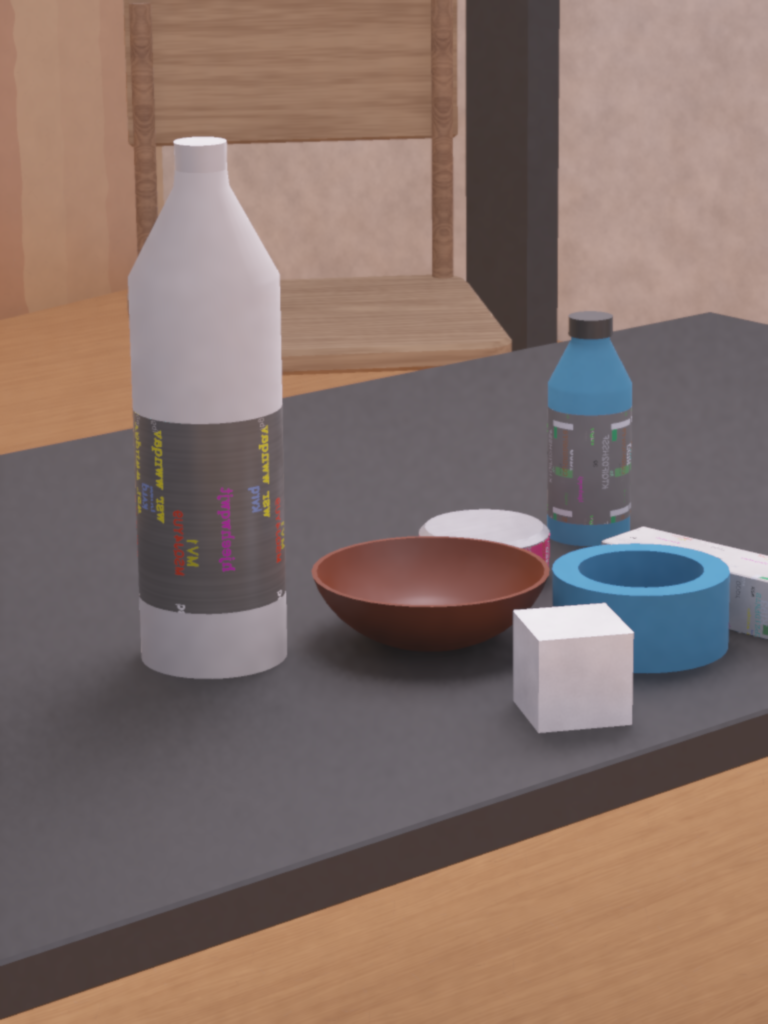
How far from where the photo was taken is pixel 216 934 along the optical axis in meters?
1.387

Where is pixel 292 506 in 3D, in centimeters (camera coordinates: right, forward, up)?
(-6.5, 203.0, 0.4)

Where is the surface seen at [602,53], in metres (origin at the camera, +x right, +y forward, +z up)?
(0.399, 5.203, 0.838)

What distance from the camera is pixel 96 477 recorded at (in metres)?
2.110

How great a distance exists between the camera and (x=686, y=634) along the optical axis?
1679 millimetres

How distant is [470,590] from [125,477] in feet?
1.342

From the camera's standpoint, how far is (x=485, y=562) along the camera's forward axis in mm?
1796

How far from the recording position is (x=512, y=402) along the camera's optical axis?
2319 millimetres

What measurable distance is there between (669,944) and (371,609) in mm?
1220

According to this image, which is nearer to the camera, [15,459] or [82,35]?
[15,459]

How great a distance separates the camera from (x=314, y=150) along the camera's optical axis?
223.43 inches

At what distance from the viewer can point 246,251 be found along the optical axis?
5.346ft

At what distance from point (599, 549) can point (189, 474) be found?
0.273m

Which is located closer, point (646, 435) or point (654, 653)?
point (654, 653)

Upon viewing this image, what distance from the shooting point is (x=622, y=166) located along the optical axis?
523.2 cm

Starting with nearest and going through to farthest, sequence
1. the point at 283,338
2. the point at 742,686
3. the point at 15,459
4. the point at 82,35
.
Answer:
the point at 742,686, the point at 15,459, the point at 283,338, the point at 82,35

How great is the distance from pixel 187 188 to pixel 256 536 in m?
0.206
